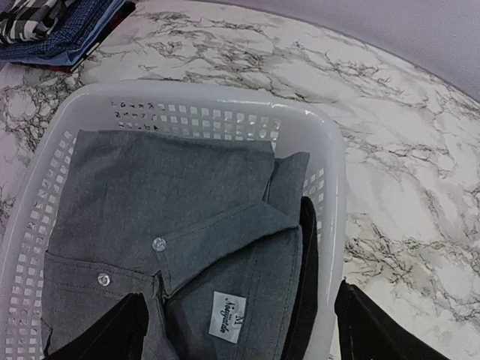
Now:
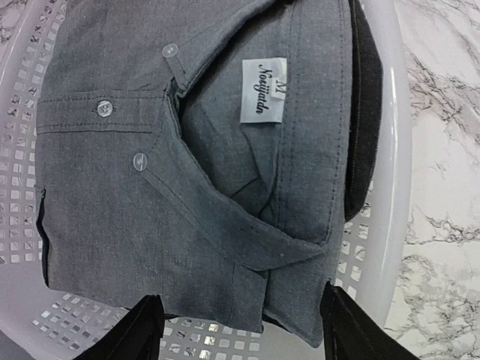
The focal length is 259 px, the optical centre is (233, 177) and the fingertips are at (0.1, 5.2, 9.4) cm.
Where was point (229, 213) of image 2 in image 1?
out of view
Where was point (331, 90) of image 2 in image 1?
[273, 331]
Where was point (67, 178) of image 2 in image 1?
[71, 324]
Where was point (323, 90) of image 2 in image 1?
[267, 330]
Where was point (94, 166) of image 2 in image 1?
[94, 320]
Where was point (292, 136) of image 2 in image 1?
[242, 355]
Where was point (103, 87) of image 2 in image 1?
[102, 260]
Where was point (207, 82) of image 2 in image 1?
[187, 289]
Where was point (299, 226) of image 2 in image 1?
out of view
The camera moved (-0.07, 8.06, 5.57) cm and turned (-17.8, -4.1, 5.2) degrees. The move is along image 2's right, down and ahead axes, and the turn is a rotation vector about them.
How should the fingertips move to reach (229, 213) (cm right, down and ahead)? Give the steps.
In image 1: out of view, so can't triangulate
Estimated depth ≈ 11.0 cm
Right of the camera = (x - centre x) × depth / focal length = (229 - 233) × 11.0 / 259 = -0.2 cm
Down from the camera = (y - centre y) × depth / focal length = (213 - 177) × 11.0 / 259 = 1.5 cm
From the fingertips = (right, down, depth) - fingertips = (-0.2, 1.5, 11.0) - (0.1, 5.2, 9.4) = (-0.3, -3.7, 1.6) cm
Would closing now pinch that exact spot? no
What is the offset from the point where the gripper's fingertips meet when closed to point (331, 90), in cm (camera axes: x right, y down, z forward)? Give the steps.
In image 1: (273, 331)
Lens distortion: too large to triangulate
Estimated depth ≈ 9.9 cm
Right of the camera ≈ 4.1 cm
Down from the camera ≈ -3.7 cm
From the fingertips = (right, down, depth) - fingertips = (4.1, -3.7, 9.9) - (0.1, 5.2, 9.4) = (4.0, -8.9, 0.5) cm
Would closing now pinch that exact spot? no
